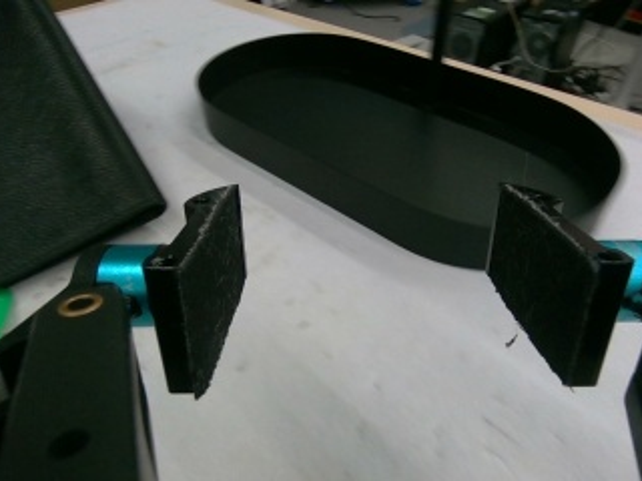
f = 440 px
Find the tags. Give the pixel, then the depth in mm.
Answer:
no tags visible
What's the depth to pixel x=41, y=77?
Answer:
approx. 248 mm
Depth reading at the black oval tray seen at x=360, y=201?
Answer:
approx. 232 mm
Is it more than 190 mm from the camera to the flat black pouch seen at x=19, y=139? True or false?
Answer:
true
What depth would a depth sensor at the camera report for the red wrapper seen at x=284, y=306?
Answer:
no red wrapper in this image
